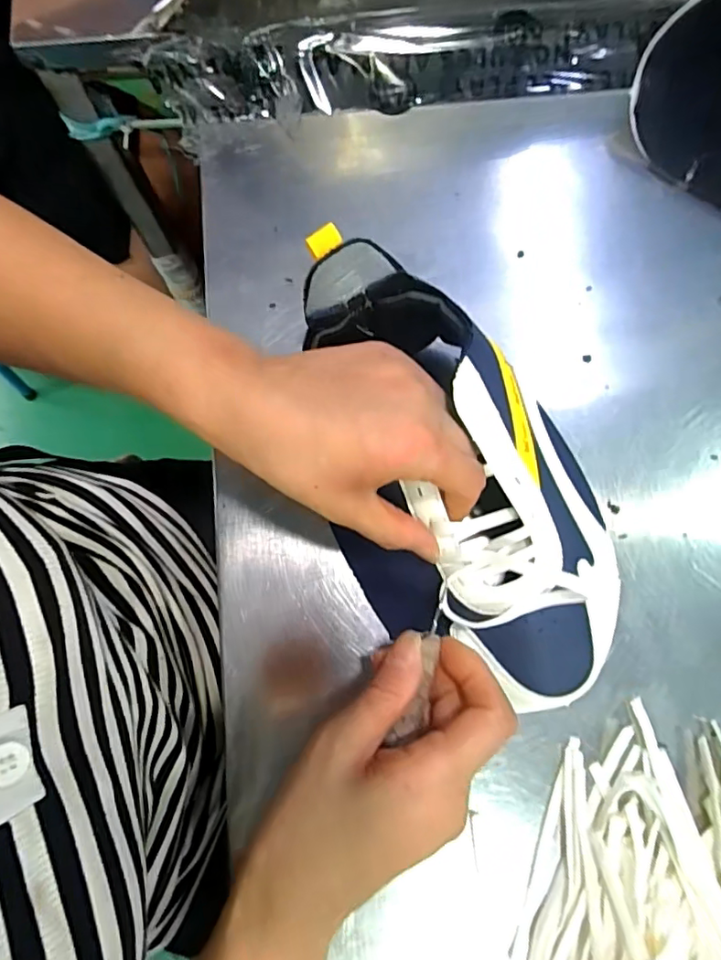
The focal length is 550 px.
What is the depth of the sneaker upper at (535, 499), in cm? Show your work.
Endpoints: (322, 255), (567, 706)
Real span ~ 27.4 cm
Span in the image = sqrt((567 - 322)**2 + (706 - 255)**2) = 513 px
Distance = focal length * real span / span in the image = 550 * 27.4 / 513 = 29.4 cm
